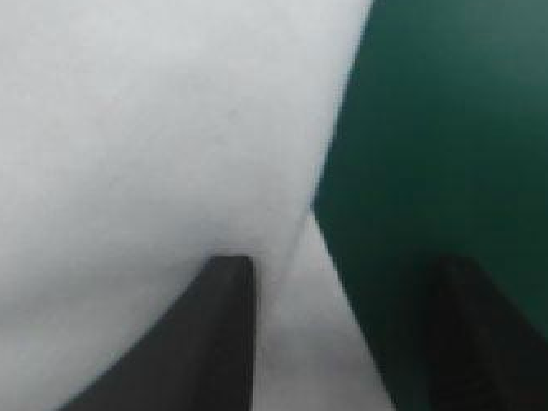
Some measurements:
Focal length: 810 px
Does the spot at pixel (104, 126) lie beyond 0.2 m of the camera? No
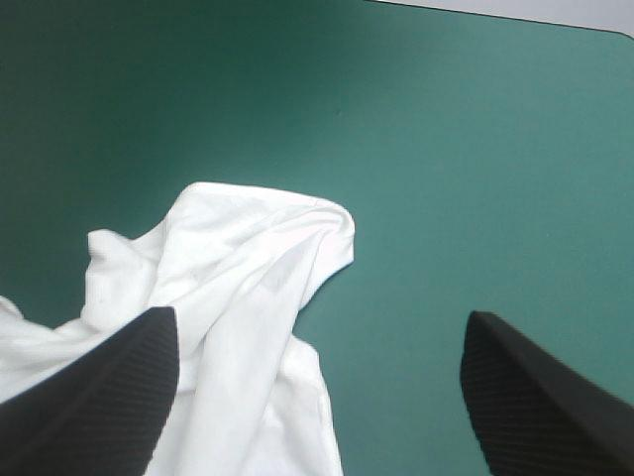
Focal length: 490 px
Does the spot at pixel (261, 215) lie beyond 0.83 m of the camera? No
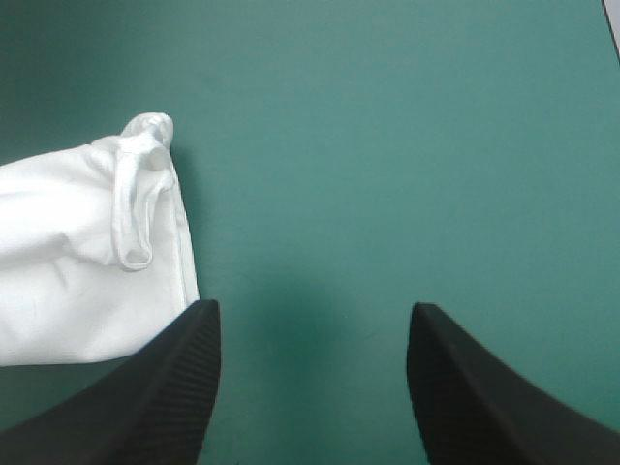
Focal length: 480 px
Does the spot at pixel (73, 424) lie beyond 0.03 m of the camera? Yes
